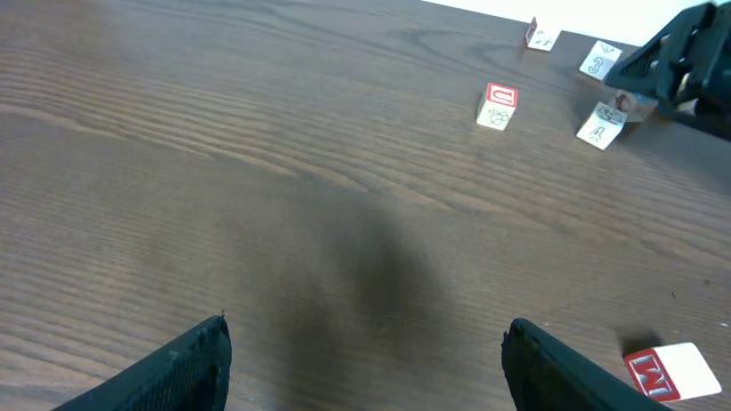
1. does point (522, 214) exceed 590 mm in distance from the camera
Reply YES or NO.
NO
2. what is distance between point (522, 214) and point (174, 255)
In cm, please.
27.7 cm
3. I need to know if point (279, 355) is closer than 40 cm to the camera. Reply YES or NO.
YES
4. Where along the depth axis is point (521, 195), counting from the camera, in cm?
33.0 cm
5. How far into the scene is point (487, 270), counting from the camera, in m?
0.284 m
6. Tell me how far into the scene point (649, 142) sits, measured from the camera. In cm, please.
39.3 cm
